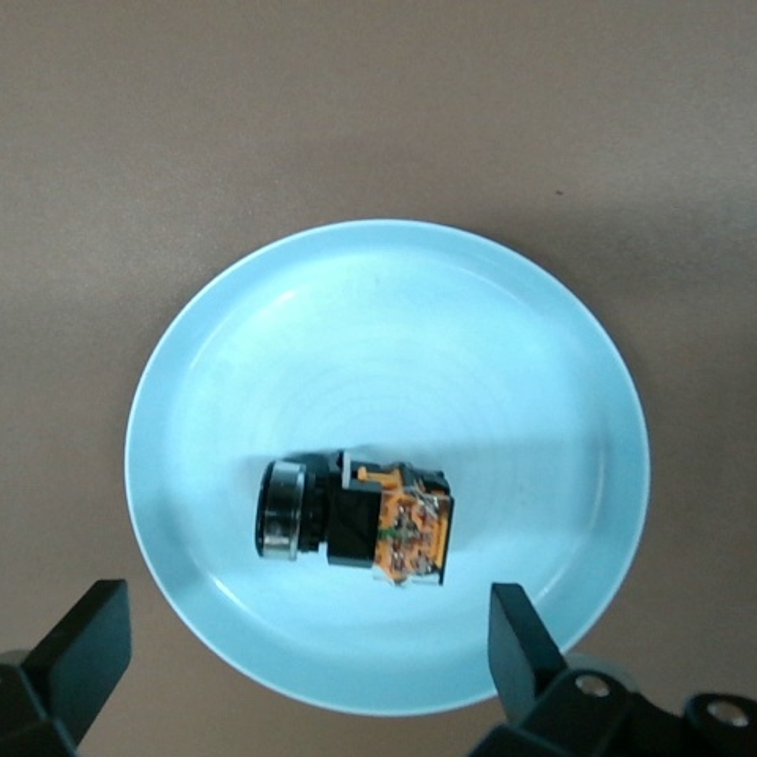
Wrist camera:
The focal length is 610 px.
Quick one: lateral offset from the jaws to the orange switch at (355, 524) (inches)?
0.5 inches right
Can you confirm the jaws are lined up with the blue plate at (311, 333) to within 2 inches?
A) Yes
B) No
B
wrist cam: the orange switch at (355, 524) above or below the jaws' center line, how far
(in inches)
0.4 inches up
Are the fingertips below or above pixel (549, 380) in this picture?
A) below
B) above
A
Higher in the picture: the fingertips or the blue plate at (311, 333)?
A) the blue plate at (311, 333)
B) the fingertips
A
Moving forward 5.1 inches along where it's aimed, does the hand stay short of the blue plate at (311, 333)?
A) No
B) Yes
A
